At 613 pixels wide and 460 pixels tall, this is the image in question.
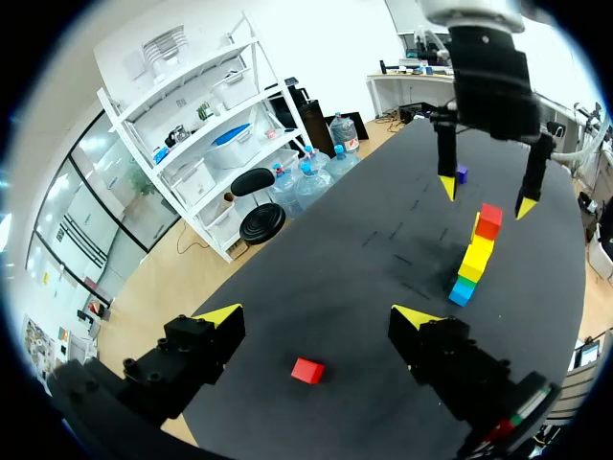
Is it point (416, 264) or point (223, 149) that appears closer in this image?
point (416, 264)

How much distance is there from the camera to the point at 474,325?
199mm

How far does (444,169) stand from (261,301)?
35.8 centimetres

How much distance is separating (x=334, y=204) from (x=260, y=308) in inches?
10.89

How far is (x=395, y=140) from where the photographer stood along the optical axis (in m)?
0.577

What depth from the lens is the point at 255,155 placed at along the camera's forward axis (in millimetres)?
1395

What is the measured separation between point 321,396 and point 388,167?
52.4 cm

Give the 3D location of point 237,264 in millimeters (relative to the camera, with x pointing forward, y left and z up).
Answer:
(1577, 655, -256)

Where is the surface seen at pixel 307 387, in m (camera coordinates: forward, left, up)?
(0.229, 0.011, -0.221)

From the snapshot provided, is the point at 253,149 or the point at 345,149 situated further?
the point at 345,149

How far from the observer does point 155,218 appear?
2.515 meters

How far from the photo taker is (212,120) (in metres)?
1.126

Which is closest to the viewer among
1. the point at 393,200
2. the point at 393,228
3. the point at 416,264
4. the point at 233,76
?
the point at 416,264

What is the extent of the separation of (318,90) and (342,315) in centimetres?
239.1

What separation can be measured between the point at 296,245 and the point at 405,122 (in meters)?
2.632

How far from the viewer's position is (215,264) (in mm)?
1680

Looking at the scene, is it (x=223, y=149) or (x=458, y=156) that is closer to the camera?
(x=458, y=156)

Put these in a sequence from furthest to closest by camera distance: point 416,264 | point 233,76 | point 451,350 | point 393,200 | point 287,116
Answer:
point 287,116 → point 233,76 → point 393,200 → point 416,264 → point 451,350

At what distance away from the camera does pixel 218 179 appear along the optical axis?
1349mm

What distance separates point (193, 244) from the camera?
203.0cm

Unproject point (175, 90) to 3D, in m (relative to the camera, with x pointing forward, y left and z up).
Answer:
(1.049, 1.174, 1.204)

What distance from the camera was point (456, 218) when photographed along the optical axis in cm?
32.3

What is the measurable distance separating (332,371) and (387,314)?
0.115 m
